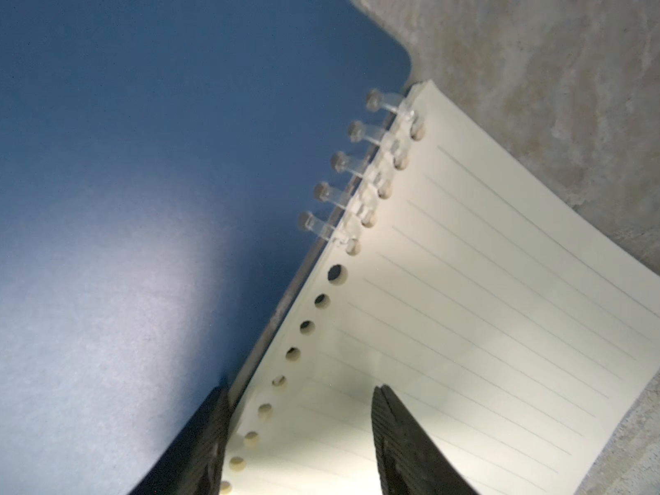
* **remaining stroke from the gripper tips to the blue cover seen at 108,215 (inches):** 0.5
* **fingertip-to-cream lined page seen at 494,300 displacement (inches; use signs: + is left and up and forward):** (-3.1, +0.8, +1.1)
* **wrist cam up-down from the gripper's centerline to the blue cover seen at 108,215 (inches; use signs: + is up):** +2.3
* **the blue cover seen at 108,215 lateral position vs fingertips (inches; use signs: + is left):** +2.2
